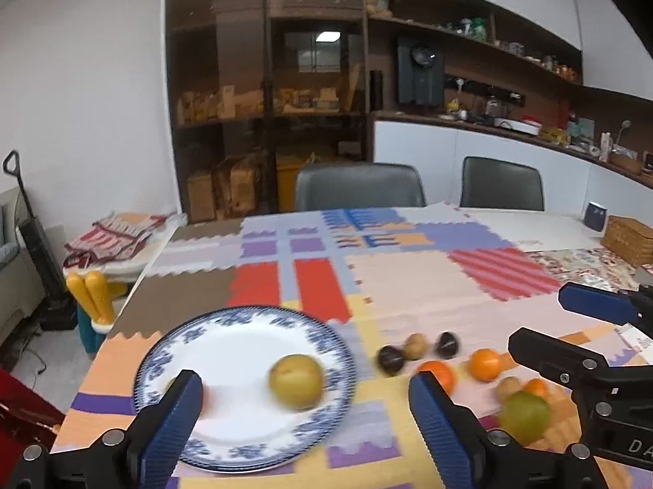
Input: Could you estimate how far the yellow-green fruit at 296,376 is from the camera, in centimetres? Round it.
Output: Around 25 centimetres.
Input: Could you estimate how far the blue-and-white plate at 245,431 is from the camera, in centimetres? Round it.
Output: Around 24 centimetres.
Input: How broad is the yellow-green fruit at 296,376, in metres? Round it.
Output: Around 0.04 metres.
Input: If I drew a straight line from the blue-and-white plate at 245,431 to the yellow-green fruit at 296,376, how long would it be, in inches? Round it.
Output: Around 3 inches.
